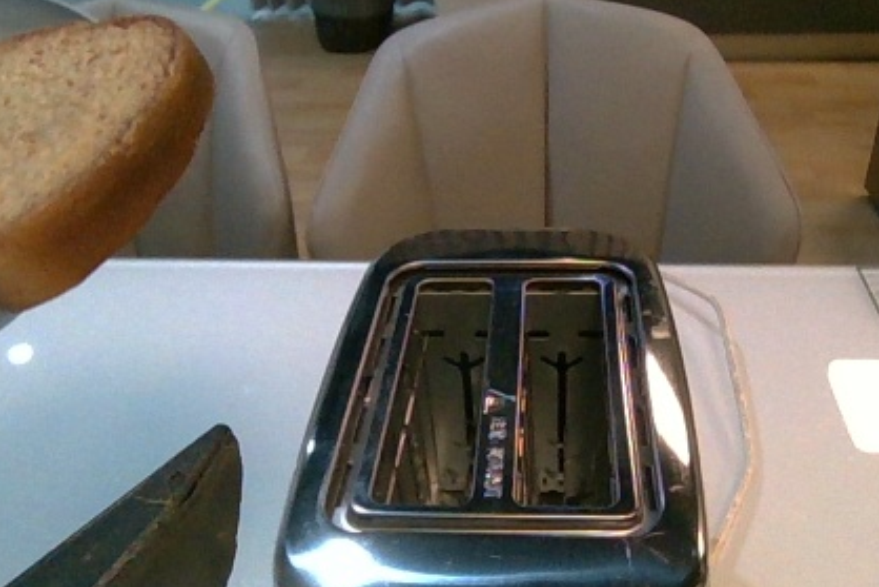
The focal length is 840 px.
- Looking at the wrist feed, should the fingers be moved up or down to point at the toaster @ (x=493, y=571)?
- down
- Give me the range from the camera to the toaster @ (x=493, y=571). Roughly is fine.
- 271 mm
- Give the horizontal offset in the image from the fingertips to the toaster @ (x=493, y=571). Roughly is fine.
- 16 mm left
